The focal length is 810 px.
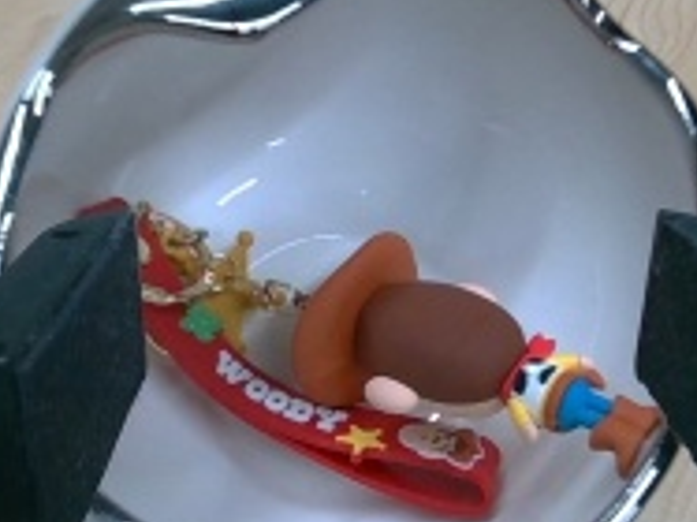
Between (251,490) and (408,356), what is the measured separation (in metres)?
0.046

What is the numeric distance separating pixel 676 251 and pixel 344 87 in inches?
4.38

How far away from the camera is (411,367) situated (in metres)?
0.158

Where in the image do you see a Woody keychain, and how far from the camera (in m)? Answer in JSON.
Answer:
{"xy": [404, 352], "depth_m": 0.159}

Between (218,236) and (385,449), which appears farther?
(218,236)

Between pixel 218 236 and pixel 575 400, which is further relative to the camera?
pixel 218 236

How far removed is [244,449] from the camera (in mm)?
179

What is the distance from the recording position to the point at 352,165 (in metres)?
0.199

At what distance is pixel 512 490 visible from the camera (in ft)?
0.541

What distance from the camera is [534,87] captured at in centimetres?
17.6

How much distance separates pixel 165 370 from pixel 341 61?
0.081 m

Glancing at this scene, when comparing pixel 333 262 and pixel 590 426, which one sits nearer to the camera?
pixel 590 426

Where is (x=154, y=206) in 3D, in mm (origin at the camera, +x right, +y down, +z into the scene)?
(-45, -13, 185)

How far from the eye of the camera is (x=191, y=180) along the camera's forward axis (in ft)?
0.619

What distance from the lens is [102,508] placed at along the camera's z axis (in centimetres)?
9.2

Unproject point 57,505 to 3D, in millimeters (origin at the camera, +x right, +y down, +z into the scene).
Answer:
(-27, 23, 75)

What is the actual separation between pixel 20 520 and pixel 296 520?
106mm

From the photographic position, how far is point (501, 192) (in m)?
0.191
